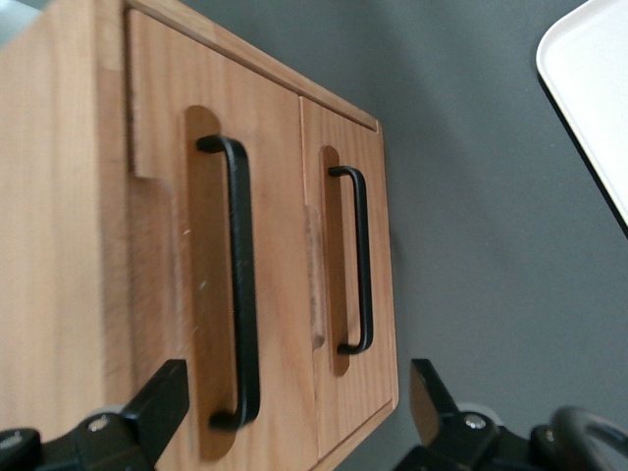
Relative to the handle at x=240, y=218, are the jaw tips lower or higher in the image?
Lower

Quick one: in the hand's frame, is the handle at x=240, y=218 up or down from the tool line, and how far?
Up 57mm

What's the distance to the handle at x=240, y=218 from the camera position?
Roughly 197mm

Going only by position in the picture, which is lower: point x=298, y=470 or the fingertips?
Point x=298, y=470

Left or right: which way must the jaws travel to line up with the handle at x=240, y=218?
Left

